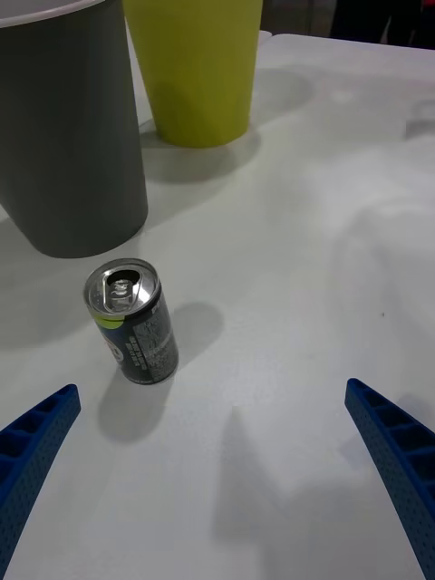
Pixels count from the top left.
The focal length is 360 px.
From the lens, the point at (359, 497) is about 9.7 in away.
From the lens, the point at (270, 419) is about 11.2 in away.
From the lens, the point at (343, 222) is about 17.0 in away.
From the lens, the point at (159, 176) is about 20.2 in away.
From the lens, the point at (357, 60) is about 29.8 in away.
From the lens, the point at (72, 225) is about 14.9 in away.
